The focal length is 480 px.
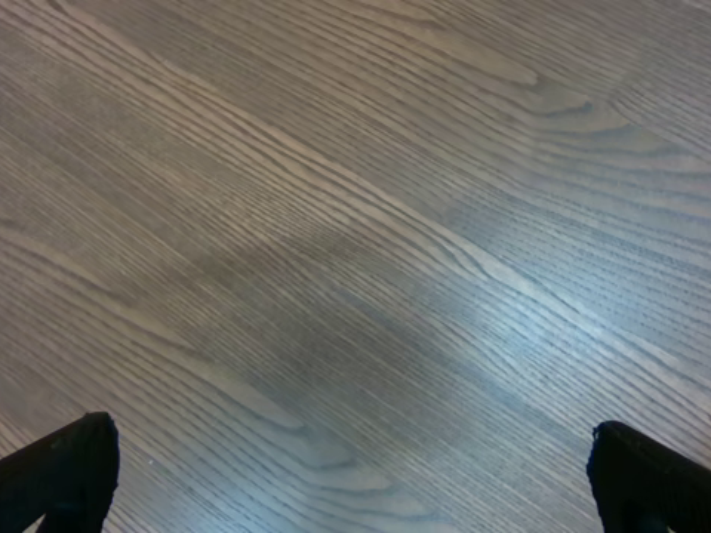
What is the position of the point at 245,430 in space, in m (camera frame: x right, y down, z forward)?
(-0.075, 0.111, 0.327)

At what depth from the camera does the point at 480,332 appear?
313 millimetres

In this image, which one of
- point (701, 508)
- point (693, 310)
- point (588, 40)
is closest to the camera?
point (701, 508)

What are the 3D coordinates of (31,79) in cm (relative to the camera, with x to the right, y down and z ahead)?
(-25.2, -14.6, 37.3)

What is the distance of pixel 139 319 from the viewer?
1.128 feet

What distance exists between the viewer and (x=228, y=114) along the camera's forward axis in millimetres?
349

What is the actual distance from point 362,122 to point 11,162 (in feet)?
0.894

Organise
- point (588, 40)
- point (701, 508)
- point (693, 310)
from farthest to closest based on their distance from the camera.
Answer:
point (588, 40)
point (693, 310)
point (701, 508)

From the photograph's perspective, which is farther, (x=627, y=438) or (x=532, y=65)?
(x=532, y=65)

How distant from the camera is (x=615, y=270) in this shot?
1.004ft

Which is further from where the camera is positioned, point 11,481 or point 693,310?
point 693,310

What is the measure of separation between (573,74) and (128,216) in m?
0.328

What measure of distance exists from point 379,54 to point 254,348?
224mm

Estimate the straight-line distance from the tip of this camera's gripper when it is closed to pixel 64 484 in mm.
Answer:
50

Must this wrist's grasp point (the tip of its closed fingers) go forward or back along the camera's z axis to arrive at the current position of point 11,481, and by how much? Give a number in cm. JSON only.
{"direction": "back", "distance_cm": 2.8}

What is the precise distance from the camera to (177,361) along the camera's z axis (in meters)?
0.338

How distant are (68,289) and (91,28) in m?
0.202

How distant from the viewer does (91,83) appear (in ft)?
1.201

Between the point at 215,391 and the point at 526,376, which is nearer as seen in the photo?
the point at 526,376

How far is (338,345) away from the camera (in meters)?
0.324

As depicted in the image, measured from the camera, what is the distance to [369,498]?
313mm

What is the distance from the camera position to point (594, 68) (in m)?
0.319

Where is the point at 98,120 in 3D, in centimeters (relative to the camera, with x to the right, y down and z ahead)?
(-19.4, -11.0, 36.3)

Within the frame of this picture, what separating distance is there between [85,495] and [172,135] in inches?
12.37

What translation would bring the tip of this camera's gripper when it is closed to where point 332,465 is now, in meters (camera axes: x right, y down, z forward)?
(-0.015, 0.098, 0.222)

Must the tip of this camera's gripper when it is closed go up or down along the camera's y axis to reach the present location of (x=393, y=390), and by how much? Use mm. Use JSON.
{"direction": "down", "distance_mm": 47}

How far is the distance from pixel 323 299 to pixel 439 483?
141 millimetres
